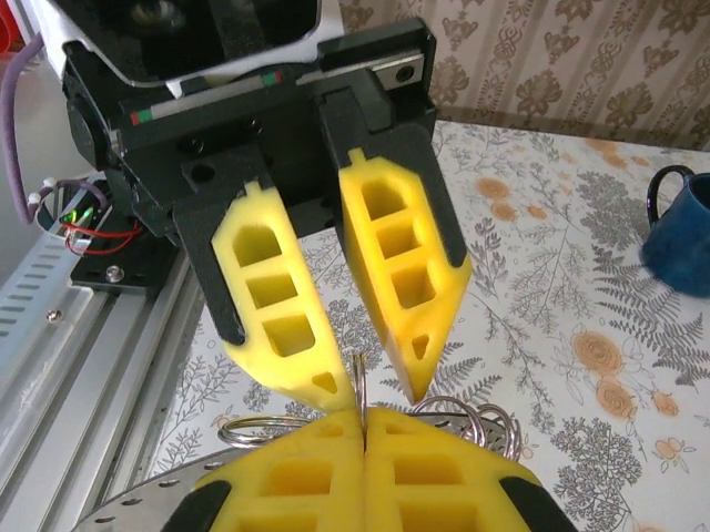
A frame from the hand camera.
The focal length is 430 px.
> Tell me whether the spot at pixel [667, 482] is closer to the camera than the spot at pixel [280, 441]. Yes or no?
No
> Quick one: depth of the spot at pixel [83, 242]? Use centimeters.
About 36.8 cm
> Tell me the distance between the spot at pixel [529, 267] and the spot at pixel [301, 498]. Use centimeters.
About 39.2 cm
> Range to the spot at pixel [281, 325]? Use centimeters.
About 10.8 cm
